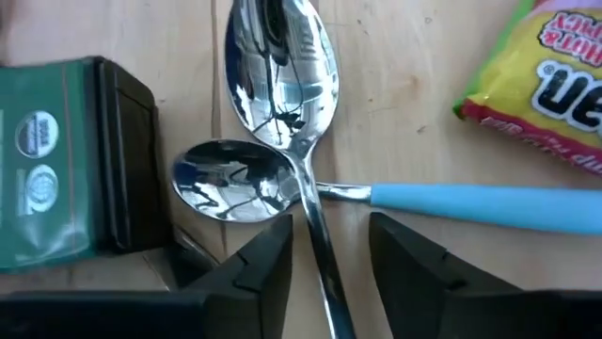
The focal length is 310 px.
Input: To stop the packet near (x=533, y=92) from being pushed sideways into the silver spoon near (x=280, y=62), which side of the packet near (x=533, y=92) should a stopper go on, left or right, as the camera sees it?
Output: left
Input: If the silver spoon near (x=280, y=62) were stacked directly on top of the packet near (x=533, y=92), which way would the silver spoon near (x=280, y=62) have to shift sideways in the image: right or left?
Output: right
